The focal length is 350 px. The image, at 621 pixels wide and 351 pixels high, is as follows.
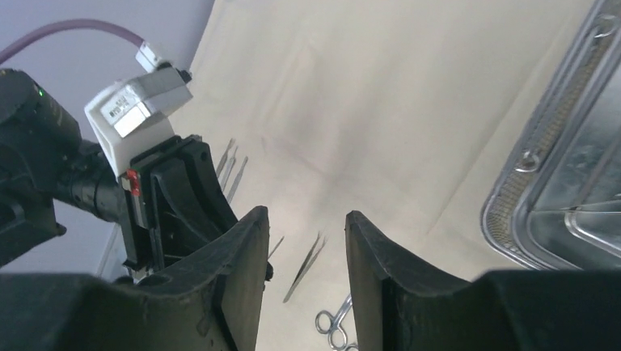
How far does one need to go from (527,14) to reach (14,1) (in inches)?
27.10

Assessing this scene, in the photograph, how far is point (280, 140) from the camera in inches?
20.61

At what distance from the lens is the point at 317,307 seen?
45.1cm

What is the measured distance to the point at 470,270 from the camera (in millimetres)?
344

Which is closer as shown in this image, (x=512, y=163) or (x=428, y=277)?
(x=428, y=277)

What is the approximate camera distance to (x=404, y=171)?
0.398m

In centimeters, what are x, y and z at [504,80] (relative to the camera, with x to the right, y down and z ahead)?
(19.3, -9.5, 34.4)

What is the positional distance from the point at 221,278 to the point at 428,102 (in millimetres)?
364

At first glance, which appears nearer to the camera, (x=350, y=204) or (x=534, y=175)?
(x=534, y=175)

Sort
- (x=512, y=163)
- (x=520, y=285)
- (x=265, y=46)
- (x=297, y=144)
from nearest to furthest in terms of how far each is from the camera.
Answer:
(x=520, y=285) → (x=512, y=163) → (x=297, y=144) → (x=265, y=46)

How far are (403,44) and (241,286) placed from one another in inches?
15.59

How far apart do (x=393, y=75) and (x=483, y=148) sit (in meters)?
0.139

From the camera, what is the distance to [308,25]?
0.515 m

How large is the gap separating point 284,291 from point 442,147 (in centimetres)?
28.5

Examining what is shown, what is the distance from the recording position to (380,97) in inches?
16.84

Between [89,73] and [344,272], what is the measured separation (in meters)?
0.575

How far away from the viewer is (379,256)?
9.1 centimetres

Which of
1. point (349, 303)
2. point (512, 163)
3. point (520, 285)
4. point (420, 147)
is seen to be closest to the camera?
point (520, 285)

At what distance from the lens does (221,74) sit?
0.634 metres

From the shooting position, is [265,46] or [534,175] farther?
[265,46]

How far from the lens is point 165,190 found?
232mm

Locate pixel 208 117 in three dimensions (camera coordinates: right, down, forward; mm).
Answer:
(-188, -107, 645)

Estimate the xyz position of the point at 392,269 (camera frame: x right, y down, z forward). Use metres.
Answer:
(0.019, 0.022, 0.082)
